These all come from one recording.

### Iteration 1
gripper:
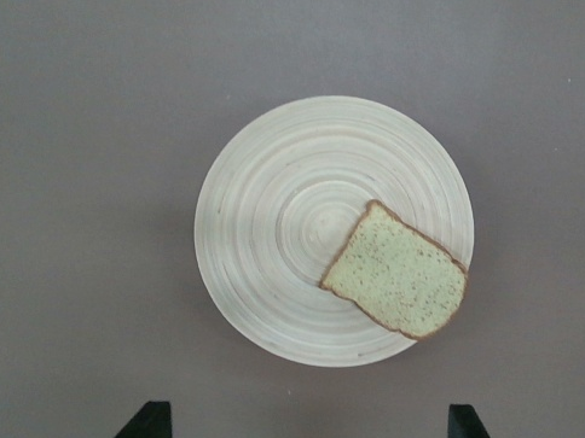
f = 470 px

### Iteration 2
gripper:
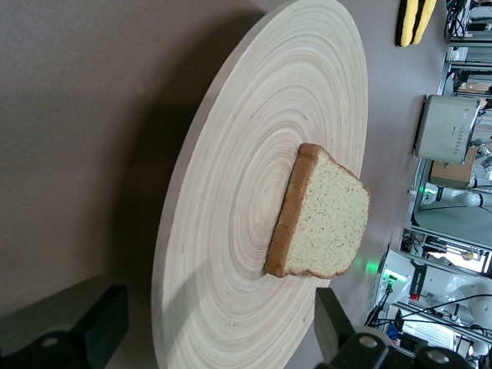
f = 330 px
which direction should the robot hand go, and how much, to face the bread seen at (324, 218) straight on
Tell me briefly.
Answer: About 8.6 centimeters right and 0.6 centimeters up.
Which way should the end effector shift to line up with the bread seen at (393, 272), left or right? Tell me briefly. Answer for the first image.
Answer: Right, judging by the image.
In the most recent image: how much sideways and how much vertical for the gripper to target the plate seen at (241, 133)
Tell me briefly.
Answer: Correction is 0.9 centimeters right and 8.2 centimeters up.
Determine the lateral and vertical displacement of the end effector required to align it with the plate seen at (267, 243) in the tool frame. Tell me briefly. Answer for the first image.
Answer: 7.4 centimeters left and 2.2 centimeters up, roughly.
